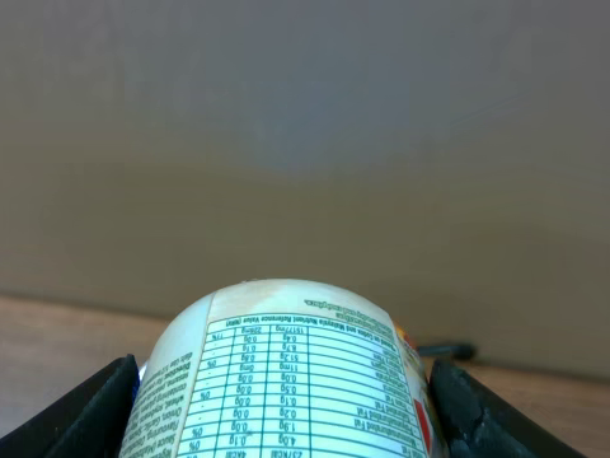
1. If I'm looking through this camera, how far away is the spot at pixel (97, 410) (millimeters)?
71 mm.
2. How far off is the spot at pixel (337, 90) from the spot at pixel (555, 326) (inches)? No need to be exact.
7 in.
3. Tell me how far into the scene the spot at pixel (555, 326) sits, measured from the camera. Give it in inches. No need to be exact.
9 in.
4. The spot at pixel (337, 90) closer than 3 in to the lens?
Nope.
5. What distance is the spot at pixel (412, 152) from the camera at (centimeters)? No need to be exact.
16 cm.
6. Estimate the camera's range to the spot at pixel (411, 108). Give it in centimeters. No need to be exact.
15 cm.
